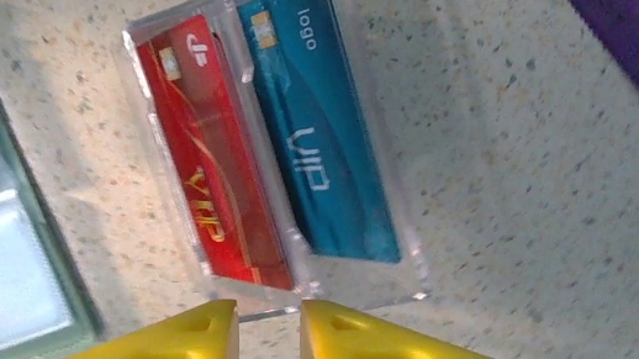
Prompt: What horizontal-and-vertical displacement aligns the gripper with the thin credit card at (x=305, y=90)?
Response: Approximately 1.1 cm to the right and 2.2 cm up.

Prompt: Tool tip moves 20 cm along its heading. Still short of the thin credit card at (x=305, y=90) afterwards?
Response: Nope

Prompt: Relative to the hand, does the purple candy packet at (x=614, y=3) fall on the left or right?
Response: It's right for the purple candy packet at (x=614, y=3).

